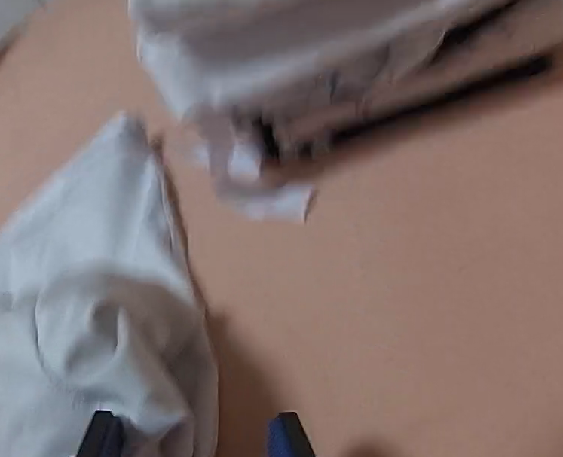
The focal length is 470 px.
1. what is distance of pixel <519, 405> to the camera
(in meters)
About 0.109 m from the camera.
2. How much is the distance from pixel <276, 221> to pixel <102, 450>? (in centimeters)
Around 11.4 cm.
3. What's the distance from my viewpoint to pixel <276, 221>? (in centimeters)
Somewhere near 18.2 cm.
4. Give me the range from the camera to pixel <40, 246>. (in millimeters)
The depth is 228 mm.
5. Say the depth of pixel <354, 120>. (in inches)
Estimated at 7.7 in.
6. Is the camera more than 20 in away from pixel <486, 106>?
no
